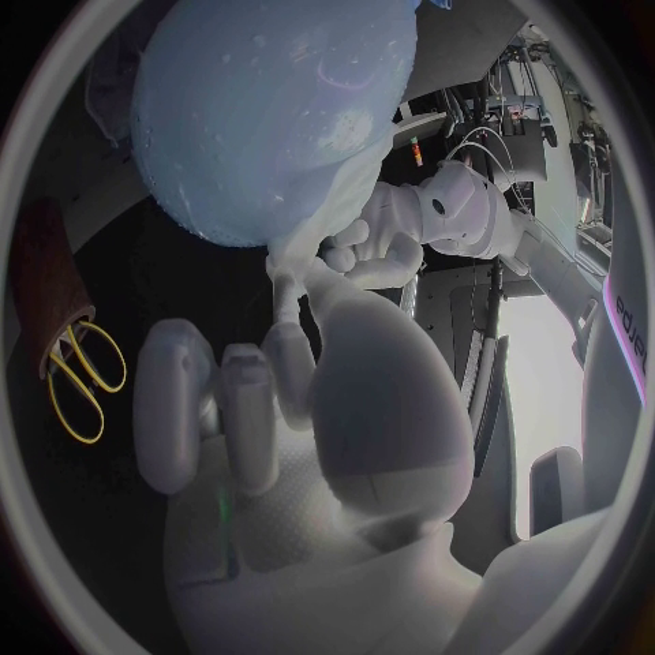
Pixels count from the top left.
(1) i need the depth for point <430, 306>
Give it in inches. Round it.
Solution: I'd estimate 85 inches.
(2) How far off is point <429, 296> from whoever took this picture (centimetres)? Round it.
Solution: Roughly 227 centimetres.
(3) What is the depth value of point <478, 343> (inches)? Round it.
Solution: About 19 inches from the camera.
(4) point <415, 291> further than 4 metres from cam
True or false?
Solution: false
